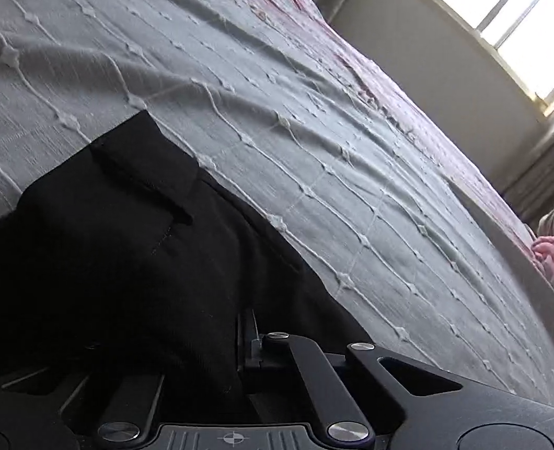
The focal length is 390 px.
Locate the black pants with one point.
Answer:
[109, 249]

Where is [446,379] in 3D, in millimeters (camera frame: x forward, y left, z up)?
(77, -39, -34)

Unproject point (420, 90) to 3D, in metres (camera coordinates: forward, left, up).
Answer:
(2.111, -0.864, 0.788)

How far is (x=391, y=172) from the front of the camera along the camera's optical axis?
0.546m

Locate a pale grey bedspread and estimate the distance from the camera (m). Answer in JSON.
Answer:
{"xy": [234, 71], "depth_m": 0.425}

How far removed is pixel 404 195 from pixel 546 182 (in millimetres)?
2039

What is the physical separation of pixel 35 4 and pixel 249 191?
26.3 centimetres

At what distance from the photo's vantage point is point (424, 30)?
195.4cm

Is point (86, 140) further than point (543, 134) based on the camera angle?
No

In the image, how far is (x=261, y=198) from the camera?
0.298 meters

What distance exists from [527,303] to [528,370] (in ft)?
0.820

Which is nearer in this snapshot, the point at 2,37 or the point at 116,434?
the point at 116,434

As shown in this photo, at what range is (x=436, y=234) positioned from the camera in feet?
1.650

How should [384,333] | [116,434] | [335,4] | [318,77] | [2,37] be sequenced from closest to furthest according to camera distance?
[116,434] < [2,37] < [384,333] < [318,77] < [335,4]

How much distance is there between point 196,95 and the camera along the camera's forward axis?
31.9 centimetres

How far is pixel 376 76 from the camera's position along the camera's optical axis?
1085 millimetres

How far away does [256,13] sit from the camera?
72.5 centimetres

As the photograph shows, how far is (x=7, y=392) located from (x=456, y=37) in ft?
8.016

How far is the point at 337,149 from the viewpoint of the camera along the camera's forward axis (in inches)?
17.56
